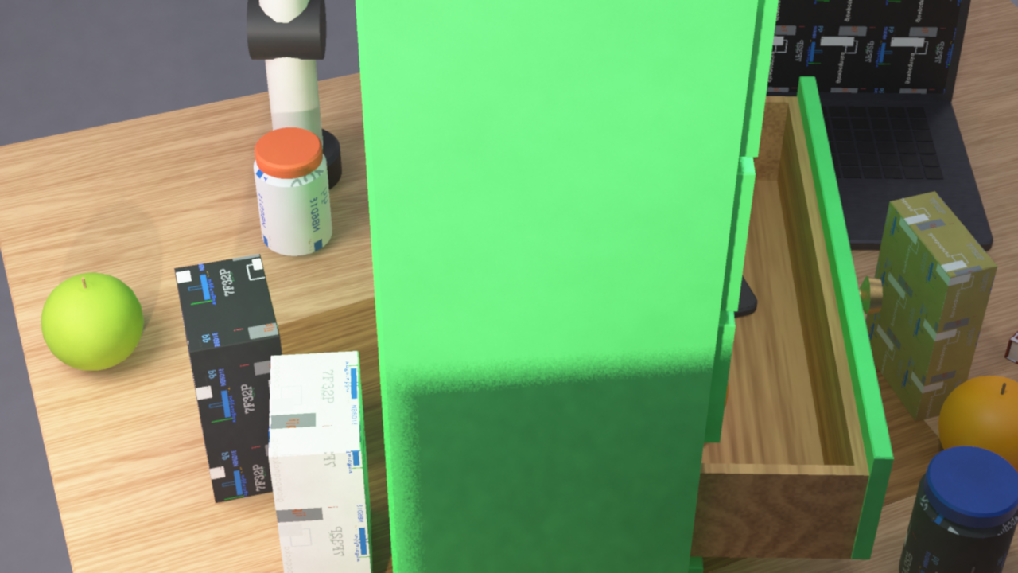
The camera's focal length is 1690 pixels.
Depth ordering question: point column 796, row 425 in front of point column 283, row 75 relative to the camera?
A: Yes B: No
A

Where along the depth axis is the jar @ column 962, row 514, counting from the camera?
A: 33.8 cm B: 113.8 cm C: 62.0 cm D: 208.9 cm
B

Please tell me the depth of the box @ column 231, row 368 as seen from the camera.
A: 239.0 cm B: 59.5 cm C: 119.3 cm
C

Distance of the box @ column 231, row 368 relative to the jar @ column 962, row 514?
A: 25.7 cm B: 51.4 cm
B

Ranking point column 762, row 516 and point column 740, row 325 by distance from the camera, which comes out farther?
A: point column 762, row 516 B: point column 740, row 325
B

